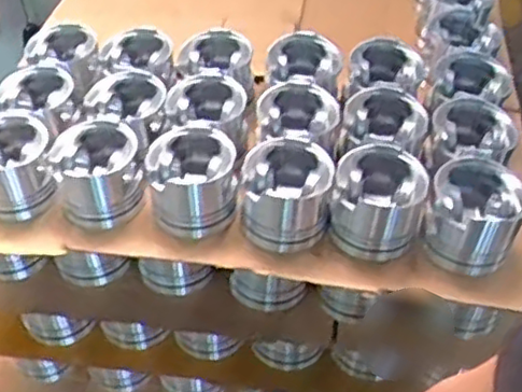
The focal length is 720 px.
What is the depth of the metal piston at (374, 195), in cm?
89.0
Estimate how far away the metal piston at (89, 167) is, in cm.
94.7
